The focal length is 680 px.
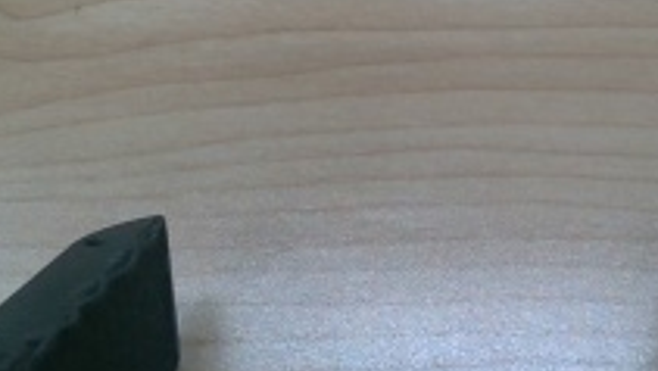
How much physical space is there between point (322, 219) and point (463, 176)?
0.086 feet

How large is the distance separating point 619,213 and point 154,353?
0.079 m

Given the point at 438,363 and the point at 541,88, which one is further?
the point at 541,88

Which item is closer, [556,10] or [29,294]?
[29,294]

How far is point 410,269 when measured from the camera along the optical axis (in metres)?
0.111

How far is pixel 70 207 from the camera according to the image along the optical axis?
0.399 feet

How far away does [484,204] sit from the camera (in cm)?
11.7

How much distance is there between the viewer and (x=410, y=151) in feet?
0.404

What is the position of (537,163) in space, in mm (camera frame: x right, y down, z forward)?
(38, -4, 120)

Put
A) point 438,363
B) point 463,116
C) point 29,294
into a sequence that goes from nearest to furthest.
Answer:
point 29,294 → point 438,363 → point 463,116

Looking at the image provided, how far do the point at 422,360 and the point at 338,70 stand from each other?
0.059m

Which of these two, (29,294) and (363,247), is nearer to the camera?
(29,294)

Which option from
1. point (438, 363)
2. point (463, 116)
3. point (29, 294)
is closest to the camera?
point (29, 294)

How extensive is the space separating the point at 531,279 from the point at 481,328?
0.012 m

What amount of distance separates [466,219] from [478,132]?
0.018 m

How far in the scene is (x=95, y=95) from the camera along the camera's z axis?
13.4 cm

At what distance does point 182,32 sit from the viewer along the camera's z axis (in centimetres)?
14.1

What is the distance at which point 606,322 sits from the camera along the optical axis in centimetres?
10.4

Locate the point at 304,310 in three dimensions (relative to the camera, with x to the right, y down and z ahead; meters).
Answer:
(-0.004, 0.020, 0.109)

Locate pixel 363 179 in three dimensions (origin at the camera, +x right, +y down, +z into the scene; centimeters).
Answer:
(0.6, -0.1, 12.1)

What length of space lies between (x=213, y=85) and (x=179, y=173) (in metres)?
0.020

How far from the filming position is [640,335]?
0.103m

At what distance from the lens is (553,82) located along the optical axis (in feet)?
0.422
